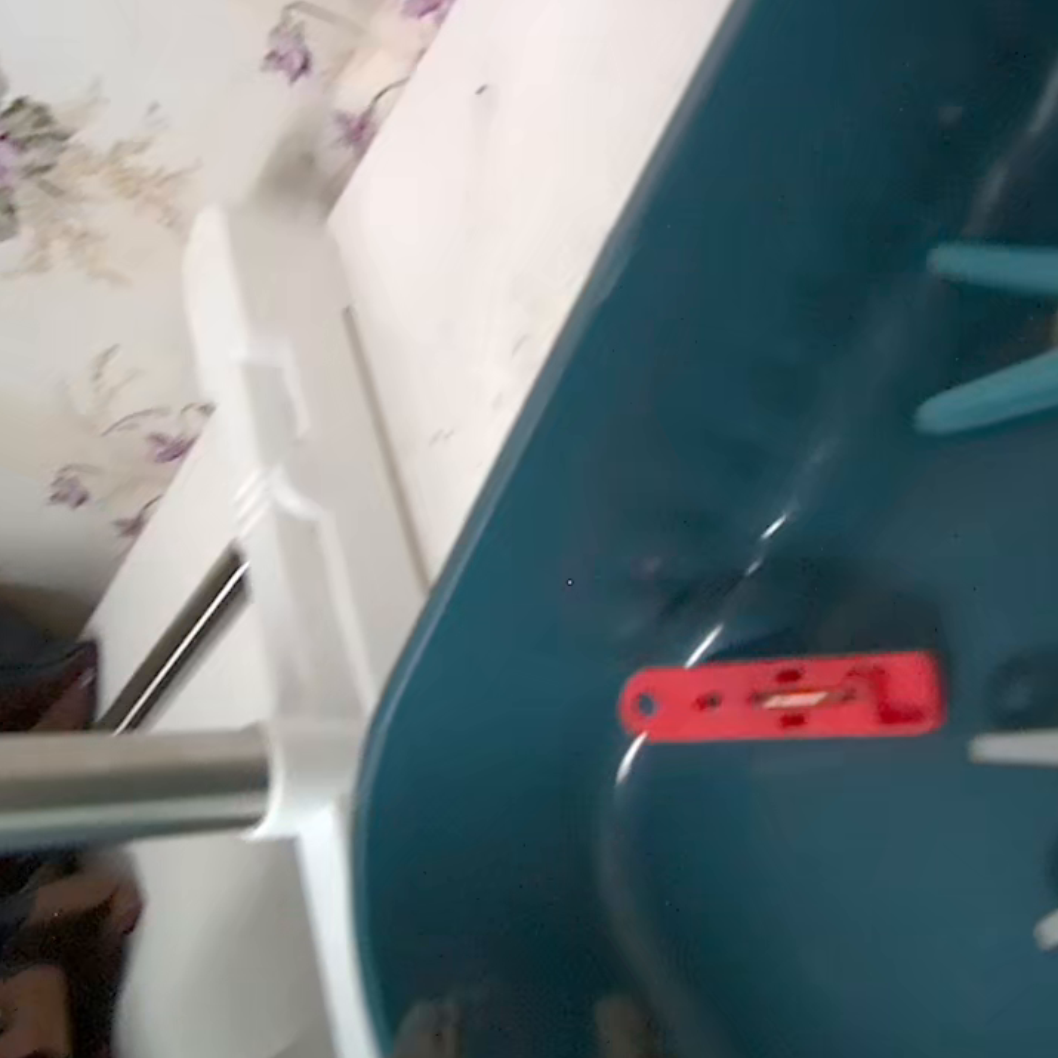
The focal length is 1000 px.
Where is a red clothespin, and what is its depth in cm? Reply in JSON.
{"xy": [773, 697], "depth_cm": 18.1}
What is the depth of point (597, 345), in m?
0.166
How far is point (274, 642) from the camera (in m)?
0.268
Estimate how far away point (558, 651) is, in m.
0.201
